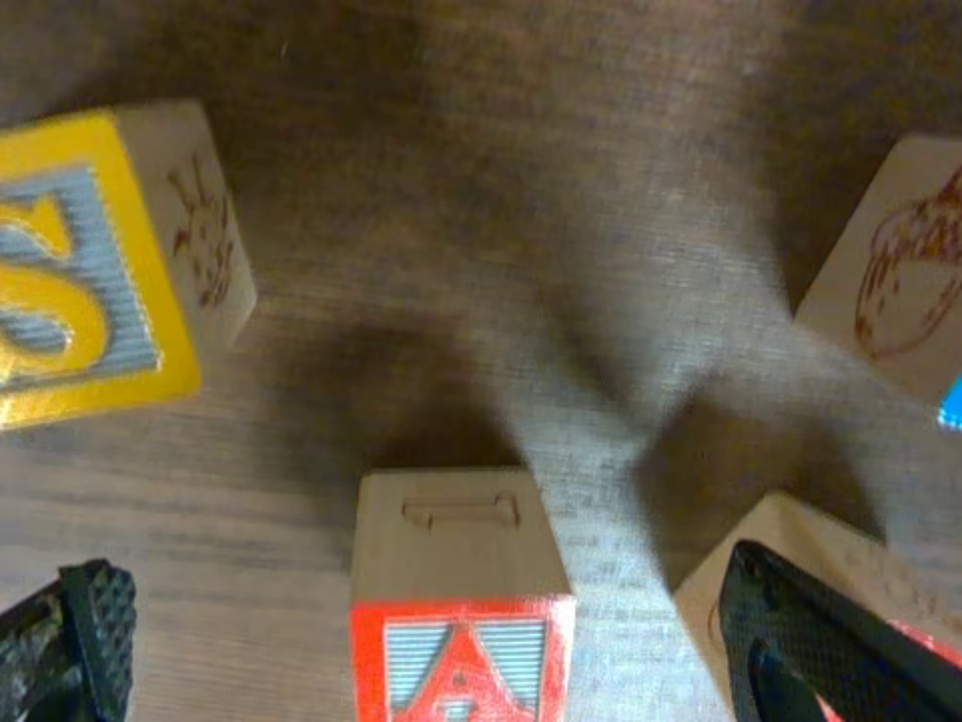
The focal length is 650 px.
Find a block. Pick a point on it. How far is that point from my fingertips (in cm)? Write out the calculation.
Where the fingertips would meet: at (399, 592), depth ~ 9.5 cm
Block: at (47, 233), depth ~ 6.5 cm
Ahead = object depth - fingertip depth = 6.5 - 9.5 = -3.0 cm
Right of the fingertips ~ -3.5 cm
Down from the fingertips ~ -4.7 cm
Total distance = sqrt(ahead**2 + right**2 + down**2) = sqrt((-3.0)**2 + (-3.5)**2 + (-4.7)**2) = 6.6 cm
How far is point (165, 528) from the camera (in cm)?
11.7
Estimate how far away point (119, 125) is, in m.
0.061
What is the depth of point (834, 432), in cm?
10.9
